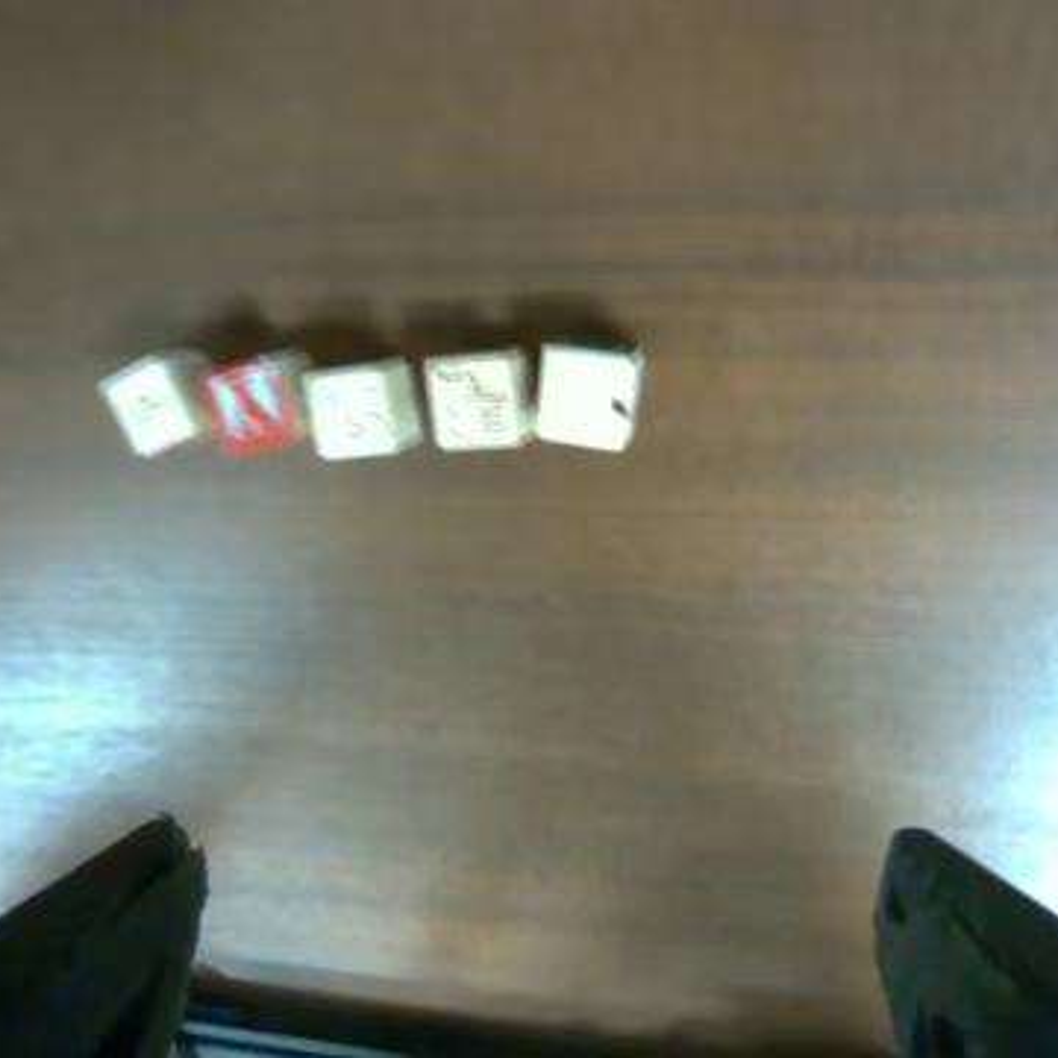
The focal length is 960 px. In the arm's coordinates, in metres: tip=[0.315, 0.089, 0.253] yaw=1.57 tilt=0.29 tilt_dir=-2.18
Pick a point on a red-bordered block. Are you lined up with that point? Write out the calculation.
Red-bordered block: at (257, 383)
Spot straight below the gripper: (710, 436)
Error right in the picture ≈ -0.161 m
Error up in the picture ≈ 0.018 m
Picture right, in the arm's axes = (cos(yaw), sin(yaw)) = (cos(1.57), sin(1.57)) = (0.001, 1.000)
Picture up, in the arm's axes = (-sin(yaw), cos(yaw)) = (-1.000, 0.001)
Move = error right × picture right + error up × picture up = -0.161 × (0.001, 1.000) + 0.018 × (-1.000, 0.001) = (-0.018, -0.161) m
Goal = tip + move = (0.315, 0.089) + (-0.018, -0.161) = (0.297, -0.072) m
Length of the move = √((-0.018)² + (-0.161)²) = 0.162 m
Lined up (within 0.02 m)? 0.162 ≥ 0.02, so no
